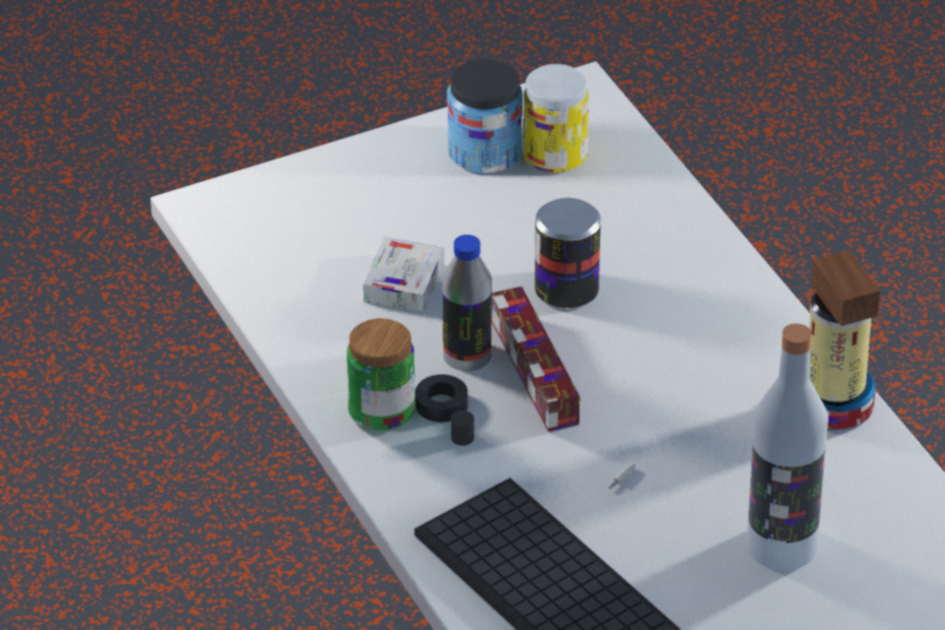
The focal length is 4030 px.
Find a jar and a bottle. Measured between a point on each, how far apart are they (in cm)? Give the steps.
Jar: at (380, 374), depth ≈ 435.4 cm
Bottle: at (467, 307), depth ≈ 442.7 cm
Offset across the image ≈ 11.8 cm
Depth offset = 442.7 - 435.4 = 7.3 cm
Distance = √(offset across the image² + depth offset²) = √(11.8² + 7.3²) = 13.9 cm
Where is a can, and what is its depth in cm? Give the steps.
Position in the image: (567, 253)
Edge pixels: (565, 308), (568, 198)
Apparent size = √((568 - 565)² + (308 - 198)²) = 110 px
True size ≈ 12.6 cm
Depth = focal length × true size / apparent size = 4030 × 12.6 / 110 = 461.6 cm
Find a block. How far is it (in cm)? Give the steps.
Position in the image: (845, 287)
Edge pixels: (823, 257), (867, 318)
Apparent size = √((867 - 823)² + (318 - 257)²) = 75 px
True size ≈ 8.3 cm
Depth = focal length × true size / apparent size = 4030 × 8.3 / 75 = 446.0 cm
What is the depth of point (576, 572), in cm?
423.1
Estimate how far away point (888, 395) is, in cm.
544.9
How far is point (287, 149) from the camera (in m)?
5.85
